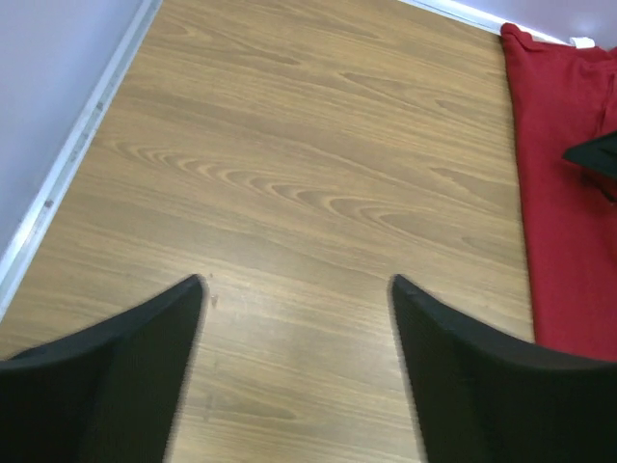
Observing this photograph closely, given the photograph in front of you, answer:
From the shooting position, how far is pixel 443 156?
442 millimetres

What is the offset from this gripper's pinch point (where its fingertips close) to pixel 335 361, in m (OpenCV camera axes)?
(0.029, 0.101, 0.211)

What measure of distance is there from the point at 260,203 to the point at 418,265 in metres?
0.18

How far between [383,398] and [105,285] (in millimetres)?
282

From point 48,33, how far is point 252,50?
0.666ft

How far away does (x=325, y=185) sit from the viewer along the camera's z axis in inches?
16.14

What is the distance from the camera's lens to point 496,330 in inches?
3.54

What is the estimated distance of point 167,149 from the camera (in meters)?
0.40

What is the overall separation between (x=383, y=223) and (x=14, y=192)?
0.37 m

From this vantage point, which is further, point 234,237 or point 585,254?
point 585,254

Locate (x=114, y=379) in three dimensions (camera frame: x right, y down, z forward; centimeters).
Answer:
(-4.3, 3.1, 8.1)

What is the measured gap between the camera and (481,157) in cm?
45.0

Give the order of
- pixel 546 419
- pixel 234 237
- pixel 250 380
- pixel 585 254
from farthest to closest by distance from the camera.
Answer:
pixel 585 254 → pixel 234 237 → pixel 250 380 → pixel 546 419

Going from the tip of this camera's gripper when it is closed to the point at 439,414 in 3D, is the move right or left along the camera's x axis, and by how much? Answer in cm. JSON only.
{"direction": "right", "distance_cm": 3.8}

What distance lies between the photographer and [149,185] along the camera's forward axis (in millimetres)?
382

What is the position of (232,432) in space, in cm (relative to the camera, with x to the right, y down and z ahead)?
(-6.9, 17.3, 33.0)

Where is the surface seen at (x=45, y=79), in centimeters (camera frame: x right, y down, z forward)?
(-26.3, -15.5, 36.9)

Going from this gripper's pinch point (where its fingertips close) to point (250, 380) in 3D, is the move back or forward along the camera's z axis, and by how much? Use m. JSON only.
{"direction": "forward", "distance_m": 0.195}

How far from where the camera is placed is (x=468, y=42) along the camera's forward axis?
49.8 centimetres

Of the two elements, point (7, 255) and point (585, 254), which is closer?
point (7, 255)

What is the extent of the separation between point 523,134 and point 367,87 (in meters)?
0.20

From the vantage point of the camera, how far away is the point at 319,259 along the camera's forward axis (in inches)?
15.17

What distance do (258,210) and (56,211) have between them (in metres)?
0.20

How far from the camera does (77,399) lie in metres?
0.07

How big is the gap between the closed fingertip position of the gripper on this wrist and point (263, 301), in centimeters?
22.5

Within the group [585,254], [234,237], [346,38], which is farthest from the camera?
[346,38]

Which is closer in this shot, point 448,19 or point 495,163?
point 495,163
